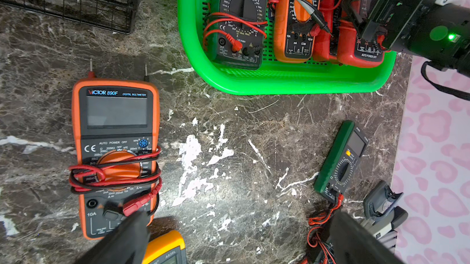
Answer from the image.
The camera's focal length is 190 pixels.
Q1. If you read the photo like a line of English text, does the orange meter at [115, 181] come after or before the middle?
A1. Before

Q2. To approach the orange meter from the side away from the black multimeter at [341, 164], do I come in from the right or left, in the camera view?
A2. Left

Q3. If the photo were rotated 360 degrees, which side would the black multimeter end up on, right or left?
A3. Right

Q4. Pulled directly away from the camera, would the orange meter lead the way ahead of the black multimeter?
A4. No

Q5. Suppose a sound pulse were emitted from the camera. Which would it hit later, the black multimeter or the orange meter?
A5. The black multimeter

